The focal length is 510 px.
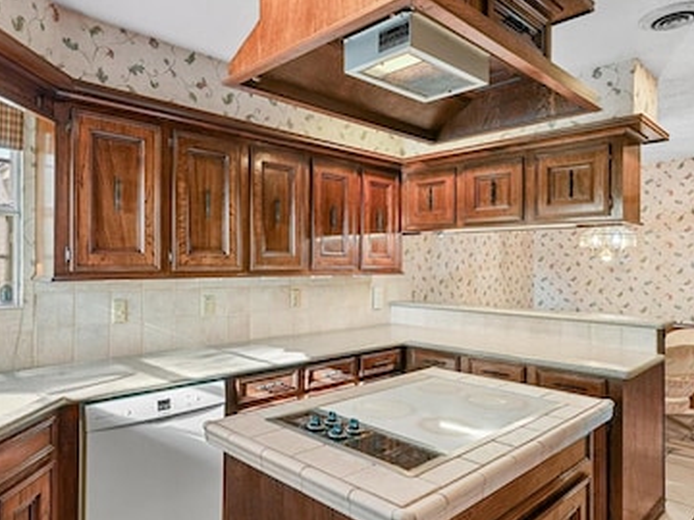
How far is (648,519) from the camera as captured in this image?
279cm

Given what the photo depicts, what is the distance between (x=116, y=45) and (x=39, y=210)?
916 mm

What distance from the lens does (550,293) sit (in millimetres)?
6443

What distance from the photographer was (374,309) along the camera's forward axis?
417 centimetres

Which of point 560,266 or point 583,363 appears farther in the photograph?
point 560,266

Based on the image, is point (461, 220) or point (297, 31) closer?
point (297, 31)

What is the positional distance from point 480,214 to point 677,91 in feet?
4.93

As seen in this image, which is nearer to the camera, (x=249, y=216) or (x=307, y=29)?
(x=307, y=29)

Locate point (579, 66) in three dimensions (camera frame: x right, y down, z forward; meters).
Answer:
(1.33, -1.11, 3.03)

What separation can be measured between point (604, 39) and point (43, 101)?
2669 millimetres

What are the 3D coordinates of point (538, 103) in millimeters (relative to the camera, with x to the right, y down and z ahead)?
(710, -582, 1949)

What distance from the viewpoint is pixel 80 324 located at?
251 cm

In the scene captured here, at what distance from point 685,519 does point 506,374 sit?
4.32ft

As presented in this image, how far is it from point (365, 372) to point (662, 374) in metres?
1.68

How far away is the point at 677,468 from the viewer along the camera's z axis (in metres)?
3.65

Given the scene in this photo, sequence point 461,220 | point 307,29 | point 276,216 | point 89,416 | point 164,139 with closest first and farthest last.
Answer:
point 307,29
point 89,416
point 164,139
point 276,216
point 461,220

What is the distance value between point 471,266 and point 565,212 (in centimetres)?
195

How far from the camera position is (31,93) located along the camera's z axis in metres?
2.07

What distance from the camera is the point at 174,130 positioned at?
2537mm

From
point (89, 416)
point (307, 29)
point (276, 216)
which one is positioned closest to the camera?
point (307, 29)

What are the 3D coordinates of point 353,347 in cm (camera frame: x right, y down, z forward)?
(4, 53, 310)

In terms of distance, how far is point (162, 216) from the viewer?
8.13 ft

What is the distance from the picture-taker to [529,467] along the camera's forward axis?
1349 millimetres
